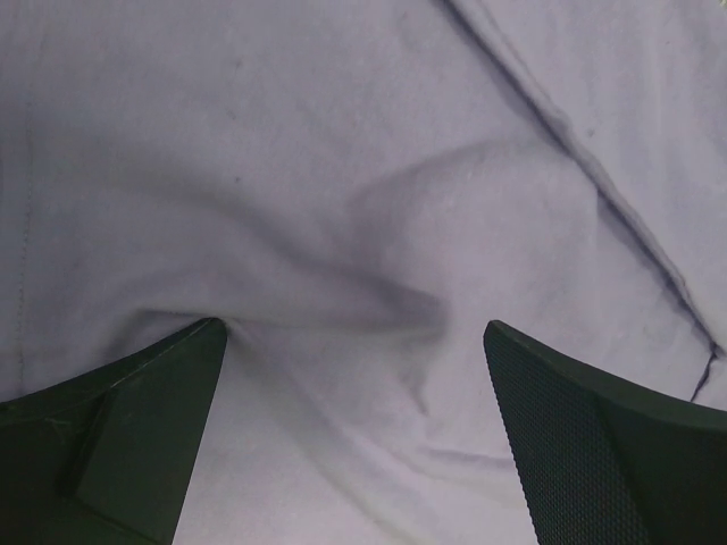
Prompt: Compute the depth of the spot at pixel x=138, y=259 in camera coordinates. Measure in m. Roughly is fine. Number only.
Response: 0.14

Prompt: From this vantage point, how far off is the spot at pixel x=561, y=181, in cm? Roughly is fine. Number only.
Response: 20

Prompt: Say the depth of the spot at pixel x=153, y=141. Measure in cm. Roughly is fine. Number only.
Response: 13

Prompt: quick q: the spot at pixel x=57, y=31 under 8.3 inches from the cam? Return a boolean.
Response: True

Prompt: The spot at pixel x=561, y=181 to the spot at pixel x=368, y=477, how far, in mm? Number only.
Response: 158

